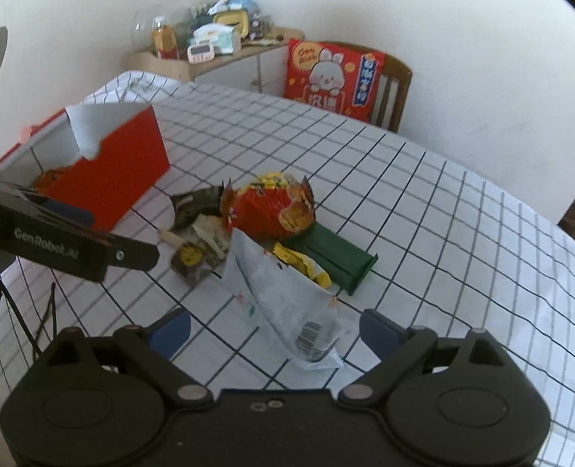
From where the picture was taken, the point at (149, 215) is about 322mm away.
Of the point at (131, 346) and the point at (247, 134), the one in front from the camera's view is the point at (131, 346).
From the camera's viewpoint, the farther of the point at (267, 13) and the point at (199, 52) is the point at (267, 13).
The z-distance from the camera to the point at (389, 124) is 949mm.
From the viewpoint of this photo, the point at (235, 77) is 773mm away.
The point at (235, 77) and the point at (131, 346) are 886mm apart.
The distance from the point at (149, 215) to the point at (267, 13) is 1125mm.
